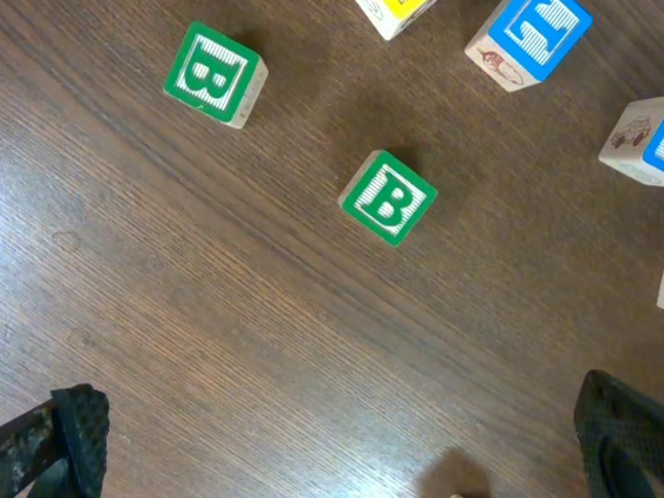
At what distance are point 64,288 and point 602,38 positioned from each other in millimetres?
286

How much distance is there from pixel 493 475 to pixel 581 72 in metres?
0.215

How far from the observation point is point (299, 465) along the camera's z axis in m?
0.247

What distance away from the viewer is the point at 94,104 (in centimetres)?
20.8

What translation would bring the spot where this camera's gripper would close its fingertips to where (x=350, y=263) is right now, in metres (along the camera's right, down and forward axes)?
(0.011, -0.027, 0.130)

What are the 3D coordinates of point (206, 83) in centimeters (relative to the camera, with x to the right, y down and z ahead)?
(-5.0, -6.6, 17.8)

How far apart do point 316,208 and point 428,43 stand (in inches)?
3.61

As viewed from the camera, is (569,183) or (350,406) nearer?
(569,183)

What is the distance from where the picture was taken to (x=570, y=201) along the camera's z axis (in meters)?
0.221

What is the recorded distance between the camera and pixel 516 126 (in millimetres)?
214

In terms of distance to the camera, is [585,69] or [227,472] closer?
[585,69]

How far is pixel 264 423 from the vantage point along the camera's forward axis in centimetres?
24.1

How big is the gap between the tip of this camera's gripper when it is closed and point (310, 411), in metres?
0.155

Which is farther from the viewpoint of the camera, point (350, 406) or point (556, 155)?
point (350, 406)

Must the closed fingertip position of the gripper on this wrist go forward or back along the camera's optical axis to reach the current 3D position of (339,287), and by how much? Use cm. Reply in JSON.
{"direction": "forward", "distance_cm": 13.2}

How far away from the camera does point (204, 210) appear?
0.717ft

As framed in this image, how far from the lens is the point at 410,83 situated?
8.23 inches

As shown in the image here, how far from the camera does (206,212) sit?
0.219m

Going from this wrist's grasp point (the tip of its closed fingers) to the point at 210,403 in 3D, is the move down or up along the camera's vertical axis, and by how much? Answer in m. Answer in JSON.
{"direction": "down", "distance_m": 0.048}

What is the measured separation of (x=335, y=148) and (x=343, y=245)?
0.154 ft

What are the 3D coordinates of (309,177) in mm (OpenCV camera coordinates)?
(-11, -34, 216)

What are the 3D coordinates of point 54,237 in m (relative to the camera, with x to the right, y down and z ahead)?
(-0.137, -0.006, 0.219)

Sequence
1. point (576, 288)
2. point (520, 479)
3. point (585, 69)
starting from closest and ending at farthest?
1. point (585, 69)
2. point (576, 288)
3. point (520, 479)

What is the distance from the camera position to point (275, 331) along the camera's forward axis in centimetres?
23.1

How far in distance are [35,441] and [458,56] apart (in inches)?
8.29

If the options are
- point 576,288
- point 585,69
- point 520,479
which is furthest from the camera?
point 520,479

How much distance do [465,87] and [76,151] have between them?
0.186m
